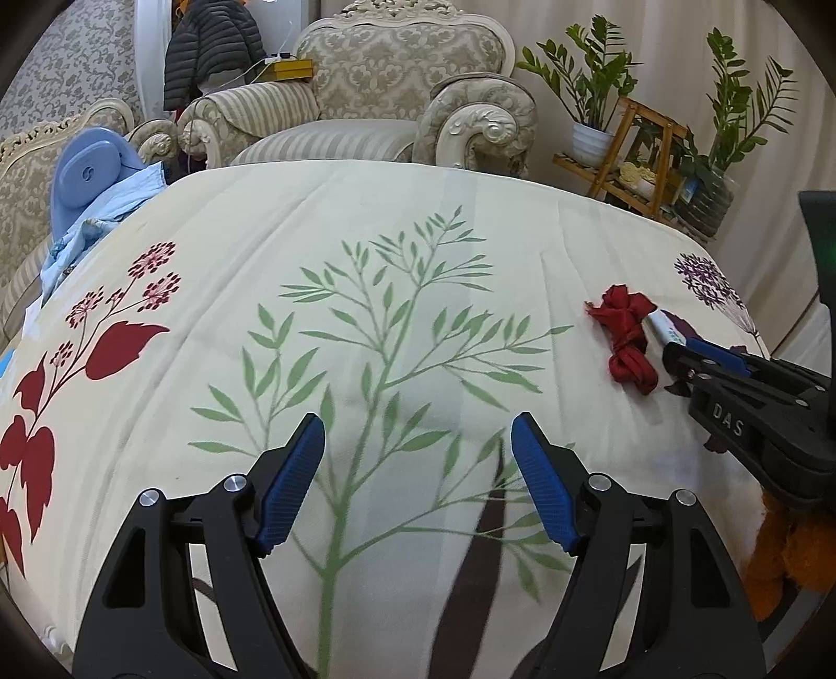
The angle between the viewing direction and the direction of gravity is 40°.
